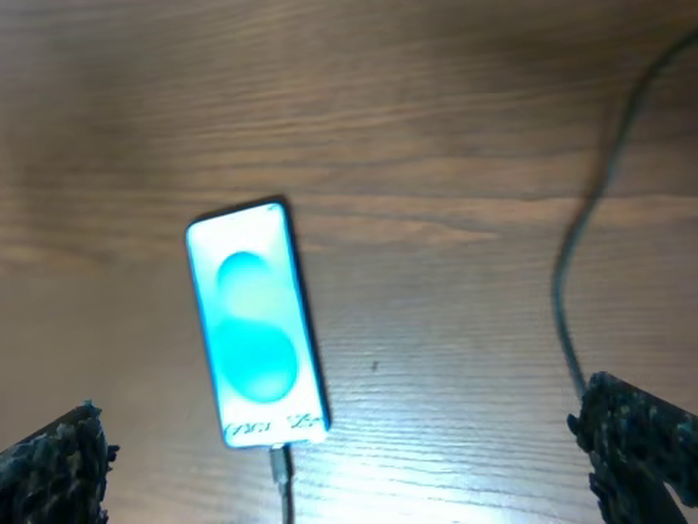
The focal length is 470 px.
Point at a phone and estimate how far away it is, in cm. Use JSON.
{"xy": [259, 336], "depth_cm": 31.4}
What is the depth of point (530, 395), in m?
0.276
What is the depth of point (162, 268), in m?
0.344
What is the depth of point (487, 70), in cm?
28.7
